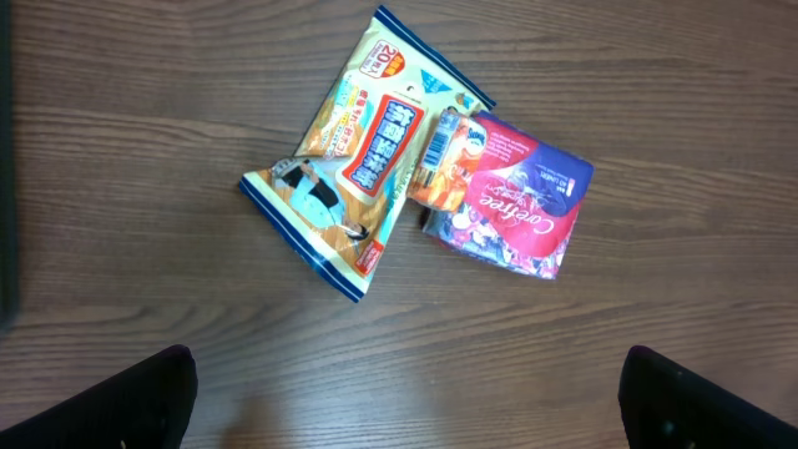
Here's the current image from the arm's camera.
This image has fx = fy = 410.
> If the hand keeps moving straight where it points, how far until the fingertips are level with the snack bag at <328, 195>?
About 240 millimeters, forward only.
> Which way, and how far, should the hand shift sideways to be centered on the snack bag at <328, 195>?
Roughly 59 millimeters left for the snack bag at <328, 195>.
